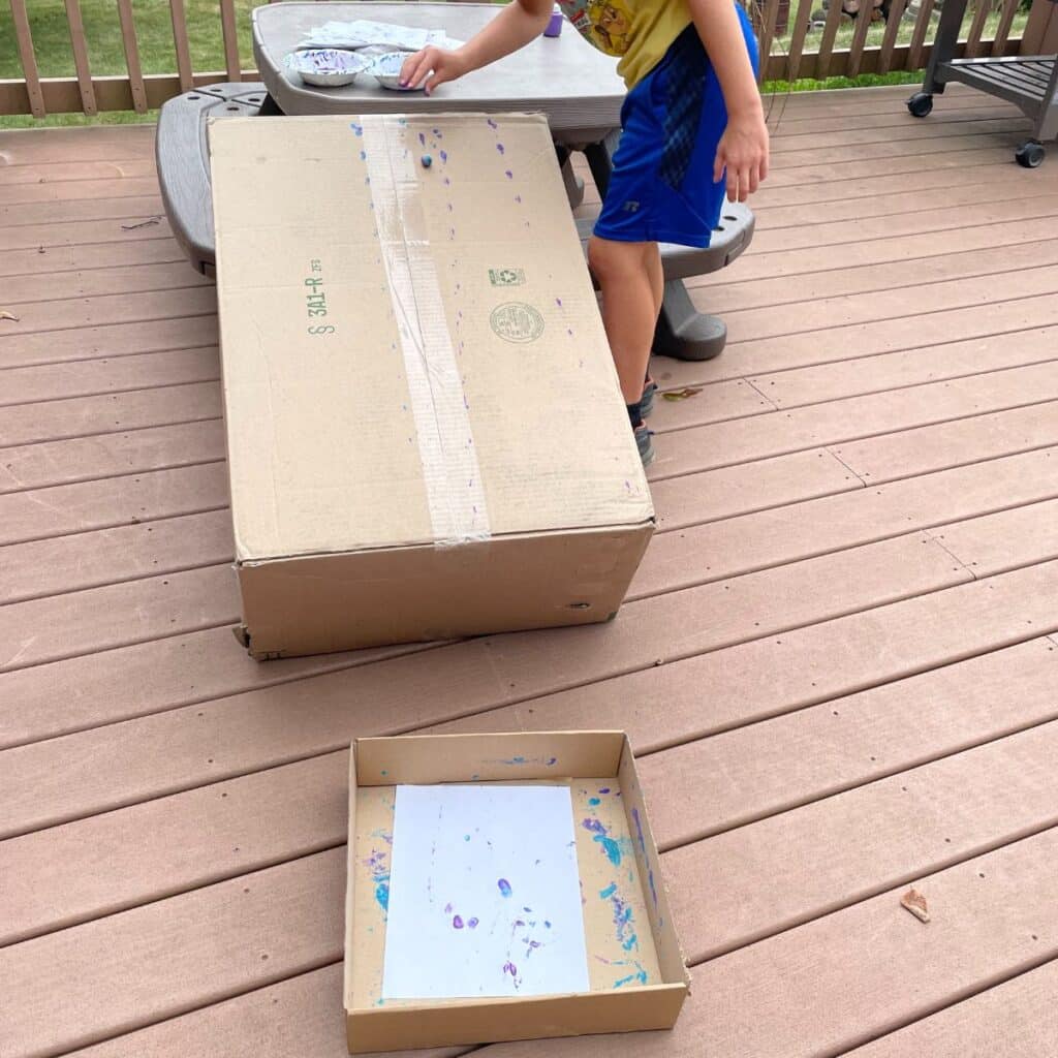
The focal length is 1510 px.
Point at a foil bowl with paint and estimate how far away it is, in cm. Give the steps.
Position in the image: (327, 66)
Opposite edges: (287, 63), (367, 68)
Size in pixels = √((367 - 287)² + (68 - 63)²) = 80 px
Actual size ≈ 13.4 cm
Depth = focal length · actual size / size in pixels = 1510 · 13.4 / 80 = 252.9 cm
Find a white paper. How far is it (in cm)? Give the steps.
Position in the image: (484, 895)
Opposite edges: (481, 995), (488, 785)
Size in pixels = √((488 - 481)² + (995 - 785)²) = 210 px
Actual size ≈ 26.0 cm
Depth = focal length · actual size / size in pixels = 1510 · 26.0 / 210 = 187.0 cm
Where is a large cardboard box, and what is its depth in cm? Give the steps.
Position in the image: (412, 386)
Opposite edges: (353, 120), (468, 631)
Size in pixels = √((468 - 353)² + (631 - 120)²) = 524 px
Actual size ≈ 72.2 cm
Depth = focal length · actual size / size in pixels = 1510 · 72.2 / 524 = 208.1 cm
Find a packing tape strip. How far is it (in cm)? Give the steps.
Position in the image: (425, 339)
Opposite edges: (380, 117), (466, 541)
Size in pixels = √((466 - 380)² + (541 - 117)²) = 433 px
Actual size ≈ 59.9 cm
Depth = focal length · actual size / size in pixels = 1510 · 59.9 / 433 = 208.9 cm
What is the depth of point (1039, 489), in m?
2.590
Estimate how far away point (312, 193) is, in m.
2.172
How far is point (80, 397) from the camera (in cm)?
257.3
